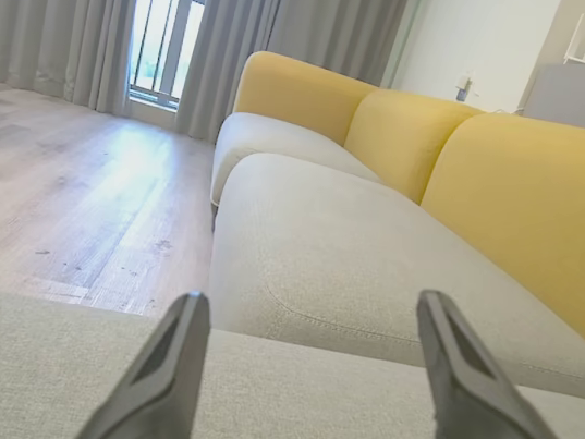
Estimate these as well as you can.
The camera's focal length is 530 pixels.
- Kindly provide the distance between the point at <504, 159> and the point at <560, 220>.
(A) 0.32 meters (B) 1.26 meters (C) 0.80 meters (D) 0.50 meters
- A
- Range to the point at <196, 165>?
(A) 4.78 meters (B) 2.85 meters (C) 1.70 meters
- B
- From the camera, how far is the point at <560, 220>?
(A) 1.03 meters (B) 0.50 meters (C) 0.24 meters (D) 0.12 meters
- A
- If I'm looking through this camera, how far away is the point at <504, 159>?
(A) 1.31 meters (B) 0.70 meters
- A
